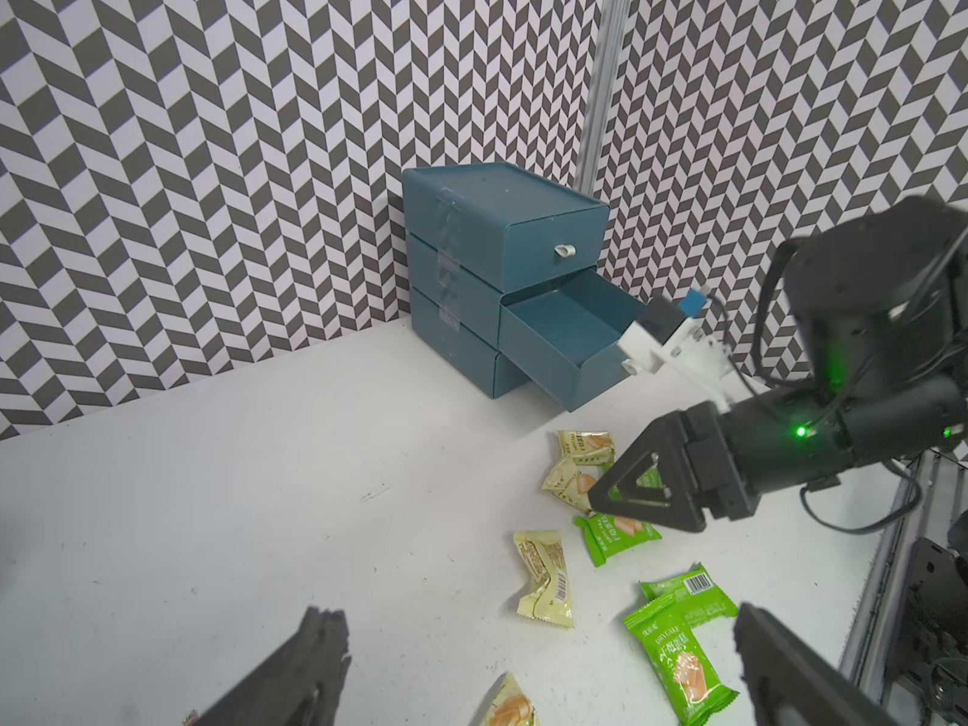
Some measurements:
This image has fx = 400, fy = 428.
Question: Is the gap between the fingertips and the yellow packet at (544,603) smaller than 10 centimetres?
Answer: no

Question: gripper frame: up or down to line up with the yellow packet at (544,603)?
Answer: down

